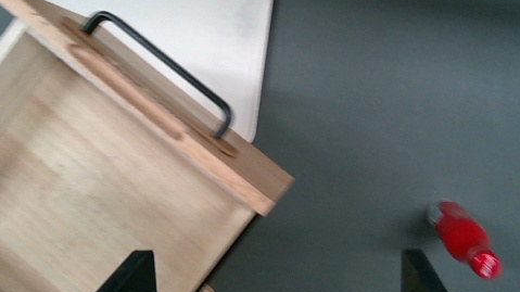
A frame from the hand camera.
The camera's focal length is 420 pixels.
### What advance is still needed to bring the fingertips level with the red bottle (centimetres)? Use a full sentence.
Only counting the approach direction, the red bottle is forward of the fingertip plane by 31.1 cm.

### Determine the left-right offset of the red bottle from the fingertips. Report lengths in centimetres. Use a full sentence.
The side offset from the fingertips to the red bottle works out to 19.7 cm to the right.

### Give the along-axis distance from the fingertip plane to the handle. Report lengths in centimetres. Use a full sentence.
Projected onto the approach axis, the distance from the fingertips to the handle comes to 24.2 cm.

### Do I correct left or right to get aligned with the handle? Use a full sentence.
To grasp the handle, the jaws have to slide left.

